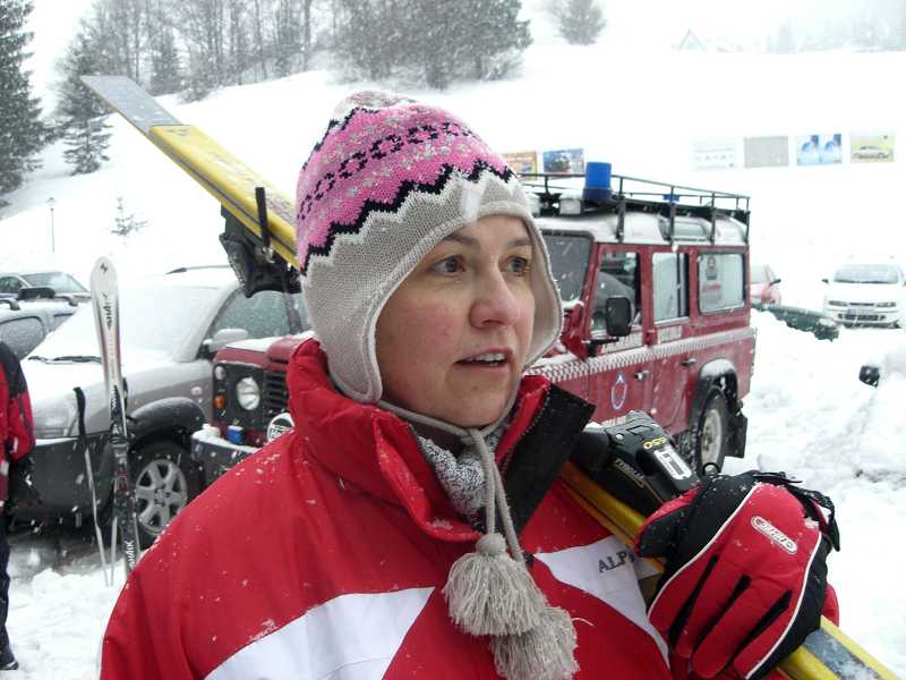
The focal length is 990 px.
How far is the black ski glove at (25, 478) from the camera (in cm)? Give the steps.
Edges: (26, 455), (30, 506)
Actual size ≈ 21.0 cm
Size in the image = √((30 - 26)² + (506 - 455)²) = 51 px
Distance = focal length × actual size / size in the image = 990 × 21.0 / 51 = 407.6 cm
